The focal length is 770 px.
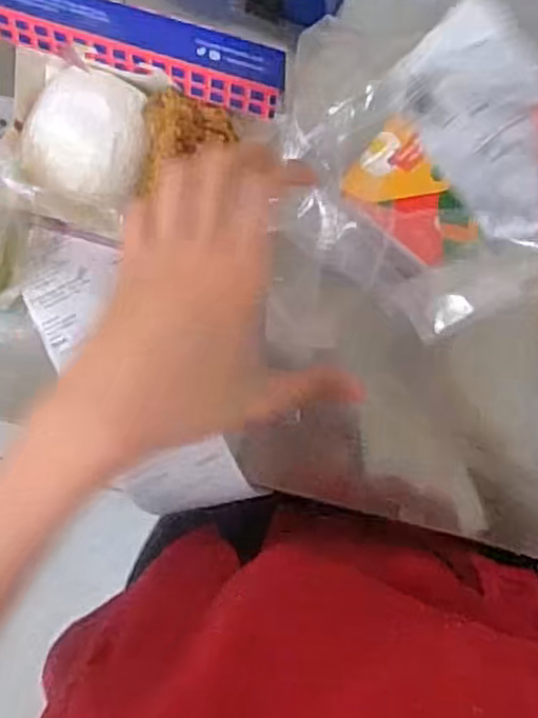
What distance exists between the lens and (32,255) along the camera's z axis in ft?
1.68

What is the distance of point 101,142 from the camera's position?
46.9 cm

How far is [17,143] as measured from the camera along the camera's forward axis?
0.47 meters

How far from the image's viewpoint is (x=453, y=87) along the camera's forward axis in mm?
268
